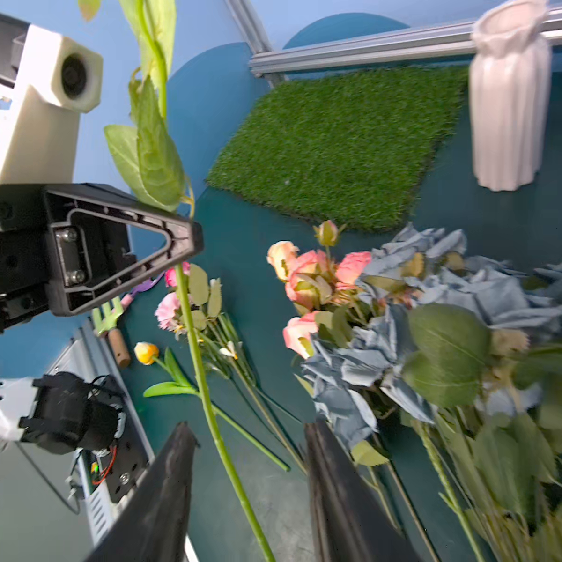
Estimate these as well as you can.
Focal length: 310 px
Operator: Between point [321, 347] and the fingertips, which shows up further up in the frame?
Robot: Point [321, 347].
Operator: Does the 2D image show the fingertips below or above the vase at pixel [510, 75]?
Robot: Below.
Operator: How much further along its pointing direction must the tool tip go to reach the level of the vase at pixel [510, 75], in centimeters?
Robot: Approx. 25.9 centimeters.
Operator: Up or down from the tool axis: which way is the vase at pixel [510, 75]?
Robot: Up.
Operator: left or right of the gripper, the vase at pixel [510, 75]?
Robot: Right.
